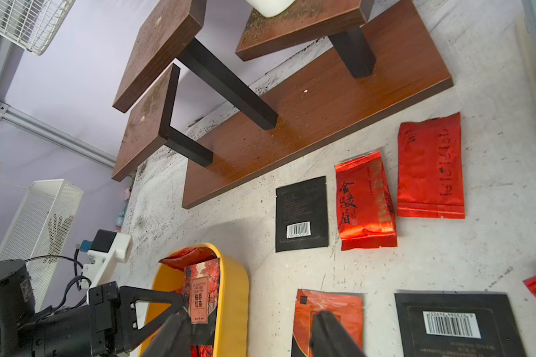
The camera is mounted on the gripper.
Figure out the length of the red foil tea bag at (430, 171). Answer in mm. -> 98 mm.
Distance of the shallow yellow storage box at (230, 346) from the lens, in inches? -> 12 in.
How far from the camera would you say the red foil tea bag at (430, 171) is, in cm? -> 26 cm.
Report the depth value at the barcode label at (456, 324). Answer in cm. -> 21 cm.
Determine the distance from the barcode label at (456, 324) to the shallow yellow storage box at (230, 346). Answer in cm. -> 22 cm.
